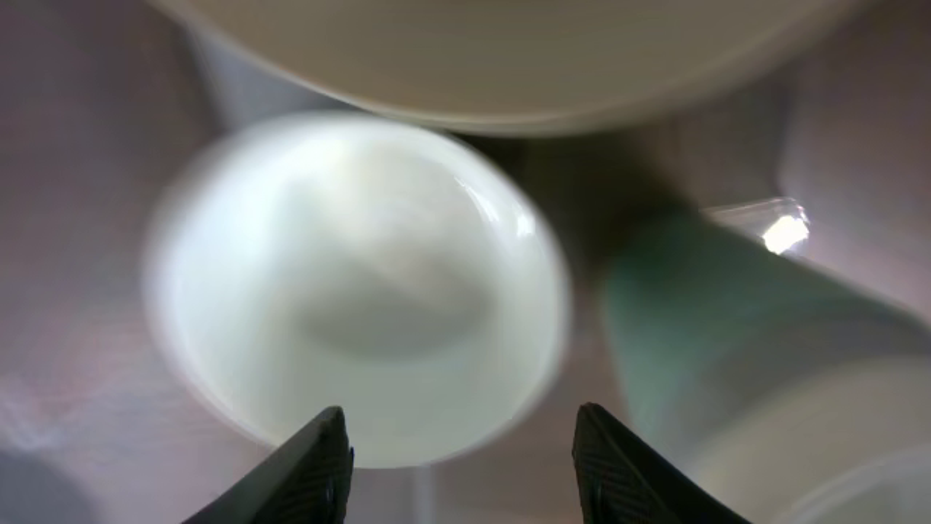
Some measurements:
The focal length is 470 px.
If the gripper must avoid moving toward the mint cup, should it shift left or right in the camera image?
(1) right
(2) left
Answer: 2
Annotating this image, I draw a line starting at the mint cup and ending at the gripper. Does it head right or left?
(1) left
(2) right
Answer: 1
